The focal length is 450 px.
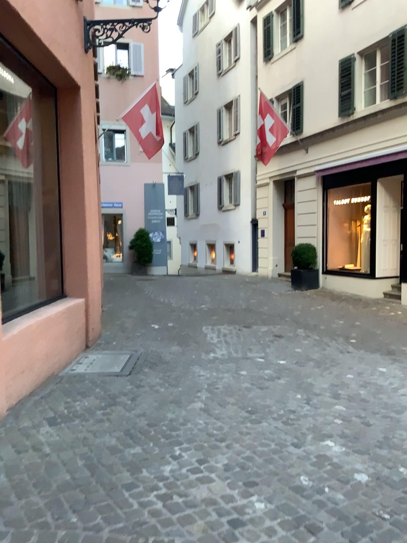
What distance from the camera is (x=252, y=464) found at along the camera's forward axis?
2754 mm

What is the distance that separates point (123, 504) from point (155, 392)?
174 centimetres

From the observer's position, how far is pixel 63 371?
4586 mm

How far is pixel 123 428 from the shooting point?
10.5ft

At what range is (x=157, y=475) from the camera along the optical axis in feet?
8.43

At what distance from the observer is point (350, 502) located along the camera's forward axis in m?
2.39

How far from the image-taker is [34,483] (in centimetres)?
241

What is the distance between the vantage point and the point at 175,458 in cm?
278

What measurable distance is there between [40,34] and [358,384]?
4632 mm

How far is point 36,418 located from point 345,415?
2.43m

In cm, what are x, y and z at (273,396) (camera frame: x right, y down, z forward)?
(63, 117, 403)

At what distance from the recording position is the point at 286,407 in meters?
3.79

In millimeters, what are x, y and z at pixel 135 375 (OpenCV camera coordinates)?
(-664, 1090, 4484)

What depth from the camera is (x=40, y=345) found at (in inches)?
163

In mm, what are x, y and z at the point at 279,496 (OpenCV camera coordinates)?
(413, 1234, 2418)
